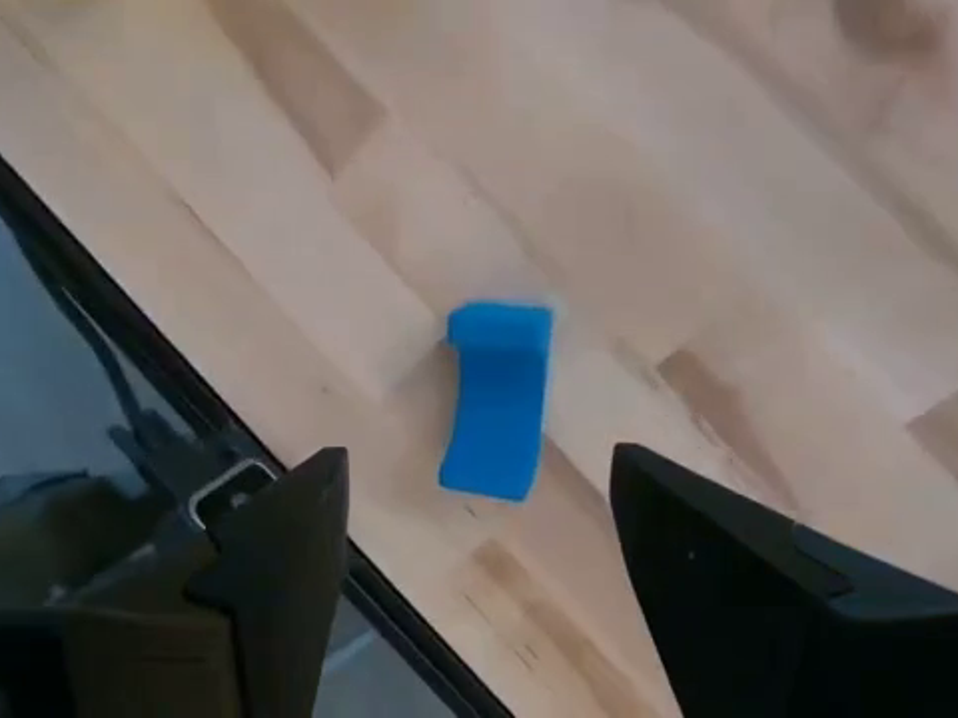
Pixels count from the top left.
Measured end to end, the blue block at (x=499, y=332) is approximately 6.4 cm.
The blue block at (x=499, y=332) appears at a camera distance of 21.2 cm.
